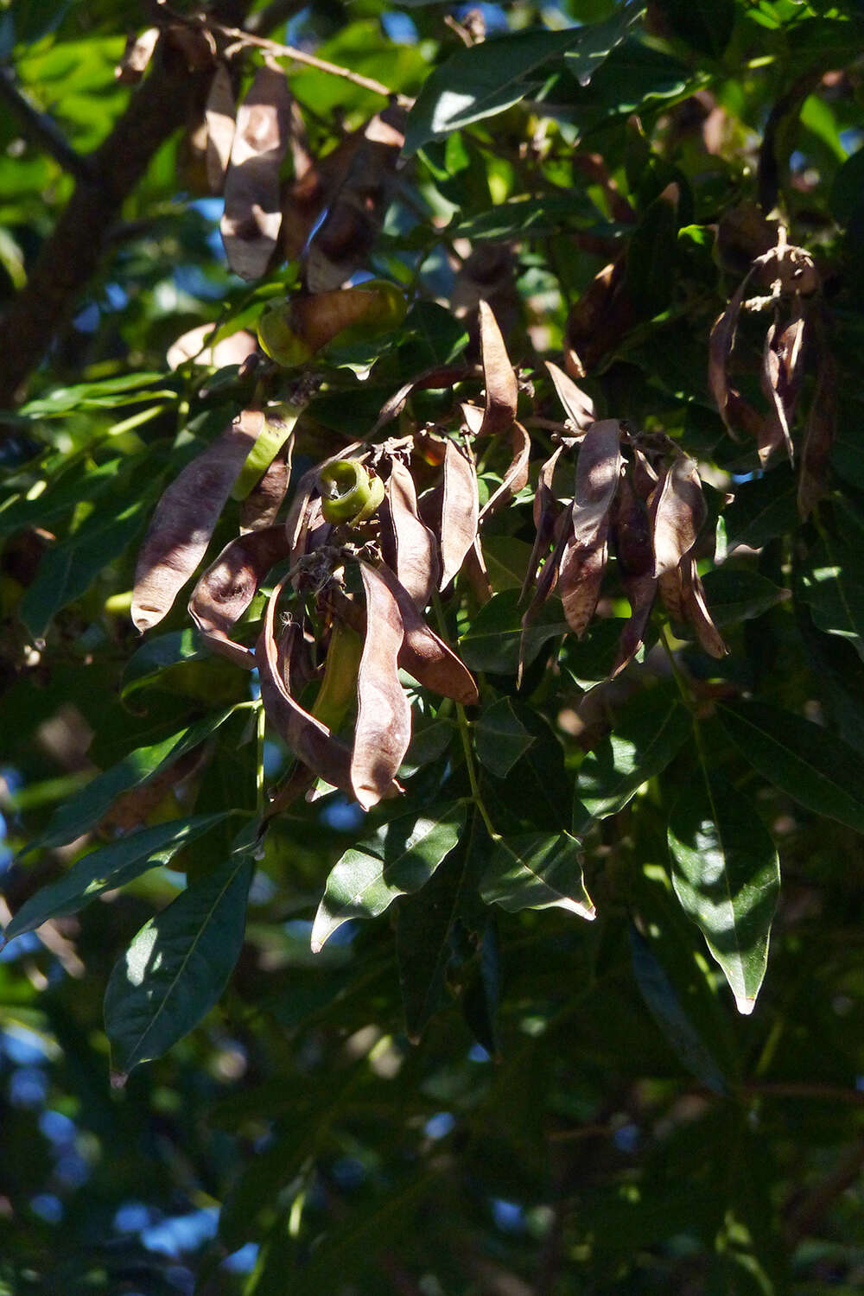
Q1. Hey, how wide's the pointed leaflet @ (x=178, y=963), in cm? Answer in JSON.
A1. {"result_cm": 3.1}

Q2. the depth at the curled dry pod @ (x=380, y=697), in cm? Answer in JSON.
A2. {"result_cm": 58.8}

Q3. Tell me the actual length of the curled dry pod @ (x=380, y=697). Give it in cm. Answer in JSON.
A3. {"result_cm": 6.5}

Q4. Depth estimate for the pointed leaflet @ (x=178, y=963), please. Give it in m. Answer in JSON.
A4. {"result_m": 0.656}

